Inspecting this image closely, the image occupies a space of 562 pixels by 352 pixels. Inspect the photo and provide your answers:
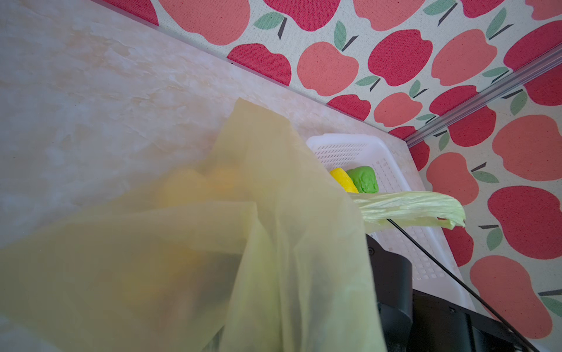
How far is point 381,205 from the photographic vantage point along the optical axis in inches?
7.15

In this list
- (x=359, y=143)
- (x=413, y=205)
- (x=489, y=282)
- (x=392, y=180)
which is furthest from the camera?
(x=489, y=282)

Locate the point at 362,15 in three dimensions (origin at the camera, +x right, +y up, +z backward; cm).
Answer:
(19.8, 33.6, -45.3)

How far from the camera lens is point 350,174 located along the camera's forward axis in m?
0.449

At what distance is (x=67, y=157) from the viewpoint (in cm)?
24.6

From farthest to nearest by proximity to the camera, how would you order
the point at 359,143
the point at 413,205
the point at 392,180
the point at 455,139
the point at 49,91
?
the point at 455,139, the point at 392,180, the point at 359,143, the point at 49,91, the point at 413,205

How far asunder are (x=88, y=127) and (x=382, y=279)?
378 millimetres

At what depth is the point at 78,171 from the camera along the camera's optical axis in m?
0.245

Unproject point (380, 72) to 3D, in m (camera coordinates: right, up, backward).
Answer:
(0.305, 0.274, -0.578)

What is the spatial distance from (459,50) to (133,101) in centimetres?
79.8

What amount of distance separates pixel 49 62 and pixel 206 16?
28.2 cm

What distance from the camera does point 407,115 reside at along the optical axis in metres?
0.736

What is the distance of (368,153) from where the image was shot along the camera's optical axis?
1.565 ft

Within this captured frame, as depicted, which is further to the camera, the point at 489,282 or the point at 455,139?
the point at 455,139

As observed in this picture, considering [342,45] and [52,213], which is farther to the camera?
[342,45]

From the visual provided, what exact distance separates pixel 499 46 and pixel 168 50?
2.779 feet

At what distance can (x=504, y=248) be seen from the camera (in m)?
0.576

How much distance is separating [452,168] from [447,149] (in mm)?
73

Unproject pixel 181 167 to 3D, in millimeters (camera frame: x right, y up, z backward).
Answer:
(-150, 6, -311)

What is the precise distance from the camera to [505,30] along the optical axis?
1.657ft

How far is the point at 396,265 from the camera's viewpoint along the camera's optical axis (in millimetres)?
133

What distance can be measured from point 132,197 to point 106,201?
27 mm

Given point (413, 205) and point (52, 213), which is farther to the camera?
point (52, 213)
